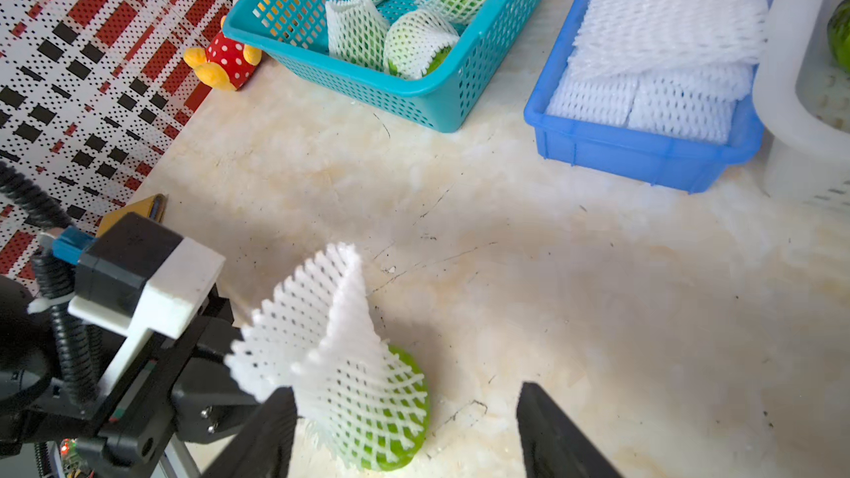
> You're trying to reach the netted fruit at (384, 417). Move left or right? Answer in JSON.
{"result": "left"}
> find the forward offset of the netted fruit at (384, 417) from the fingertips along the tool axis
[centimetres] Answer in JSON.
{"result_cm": 7.2}
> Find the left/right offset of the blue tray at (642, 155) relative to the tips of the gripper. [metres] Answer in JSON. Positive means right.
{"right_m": 0.165}
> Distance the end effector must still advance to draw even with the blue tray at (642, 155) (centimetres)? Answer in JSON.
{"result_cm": 16.3}
